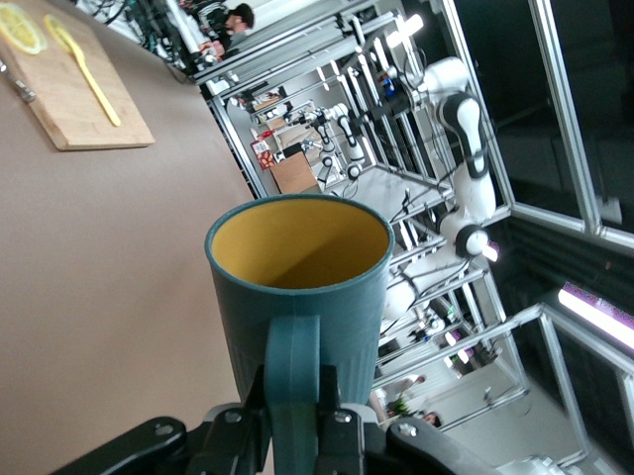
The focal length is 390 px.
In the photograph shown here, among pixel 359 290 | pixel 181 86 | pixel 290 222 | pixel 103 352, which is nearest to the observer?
pixel 359 290

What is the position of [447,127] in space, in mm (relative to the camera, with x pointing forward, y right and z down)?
(1092, 363, -327)

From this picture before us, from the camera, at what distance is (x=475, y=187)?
3.851 ft

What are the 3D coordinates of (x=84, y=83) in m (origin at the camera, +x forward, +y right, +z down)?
(0.595, -0.368, -0.248)

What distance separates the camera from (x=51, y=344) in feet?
1.12

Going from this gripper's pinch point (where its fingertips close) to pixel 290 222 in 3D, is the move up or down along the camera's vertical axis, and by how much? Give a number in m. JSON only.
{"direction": "up", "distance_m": 0.072}

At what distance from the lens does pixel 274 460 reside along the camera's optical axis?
14.1 centimetres

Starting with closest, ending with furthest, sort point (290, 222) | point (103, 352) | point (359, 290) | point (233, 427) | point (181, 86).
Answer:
point (233, 427) → point (359, 290) → point (290, 222) → point (103, 352) → point (181, 86)

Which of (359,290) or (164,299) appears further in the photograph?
(164,299)

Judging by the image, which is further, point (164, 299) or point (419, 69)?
point (419, 69)

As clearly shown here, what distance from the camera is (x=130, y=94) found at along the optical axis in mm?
829

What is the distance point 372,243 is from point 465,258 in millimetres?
1167

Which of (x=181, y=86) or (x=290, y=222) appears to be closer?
(x=290, y=222)

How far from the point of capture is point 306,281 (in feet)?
0.68

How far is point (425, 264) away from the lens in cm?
128.3

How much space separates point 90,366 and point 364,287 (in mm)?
357

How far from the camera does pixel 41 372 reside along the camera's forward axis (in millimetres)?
319

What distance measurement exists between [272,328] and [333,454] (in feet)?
0.15

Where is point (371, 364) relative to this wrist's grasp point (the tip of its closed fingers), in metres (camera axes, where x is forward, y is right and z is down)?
(0.004, 0.033, -0.008)

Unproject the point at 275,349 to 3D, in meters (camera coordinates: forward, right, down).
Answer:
(0.121, -0.014, 0.034)

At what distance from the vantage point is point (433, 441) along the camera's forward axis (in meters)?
0.10

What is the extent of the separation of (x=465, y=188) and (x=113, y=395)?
1.09 m

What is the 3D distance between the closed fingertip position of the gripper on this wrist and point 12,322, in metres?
0.29

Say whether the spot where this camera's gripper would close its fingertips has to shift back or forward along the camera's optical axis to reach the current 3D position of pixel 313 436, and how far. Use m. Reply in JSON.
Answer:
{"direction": "back", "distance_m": 0.033}

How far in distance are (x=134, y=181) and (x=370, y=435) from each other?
2.156 ft

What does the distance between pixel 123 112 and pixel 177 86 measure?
2.348 feet

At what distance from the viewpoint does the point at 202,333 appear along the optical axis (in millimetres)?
646
